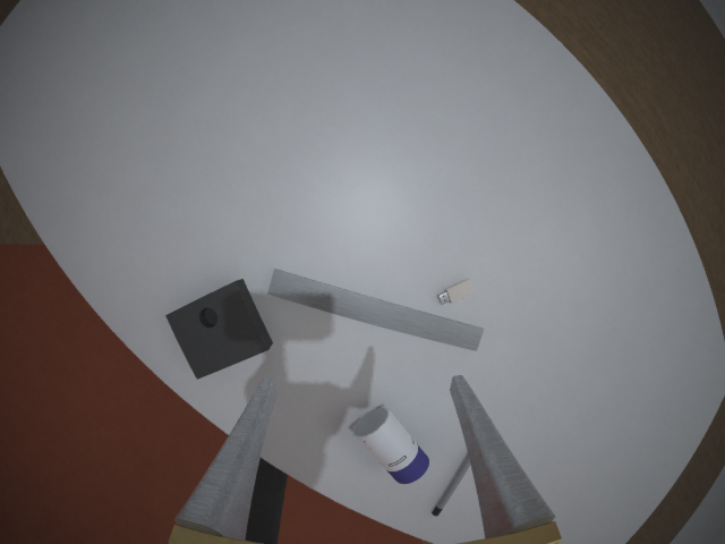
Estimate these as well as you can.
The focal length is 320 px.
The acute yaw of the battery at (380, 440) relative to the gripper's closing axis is 56 degrees.
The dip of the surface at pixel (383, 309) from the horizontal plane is 0 degrees.
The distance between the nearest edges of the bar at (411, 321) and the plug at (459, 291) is 1 centimeter.
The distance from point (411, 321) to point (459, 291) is 4 centimeters.
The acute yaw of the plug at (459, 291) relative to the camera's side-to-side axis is 23 degrees.
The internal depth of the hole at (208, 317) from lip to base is 1 centimeter.
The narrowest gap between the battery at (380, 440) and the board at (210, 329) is 9 centimeters.
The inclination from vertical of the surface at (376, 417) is 0 degrees.
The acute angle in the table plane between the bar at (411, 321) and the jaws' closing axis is 17 degrees.
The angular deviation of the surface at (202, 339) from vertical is 90 degrees.
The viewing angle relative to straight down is 7 degrees.
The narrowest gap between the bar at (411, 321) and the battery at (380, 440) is 6 centimeters.
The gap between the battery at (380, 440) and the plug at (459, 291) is 9 centimeters.
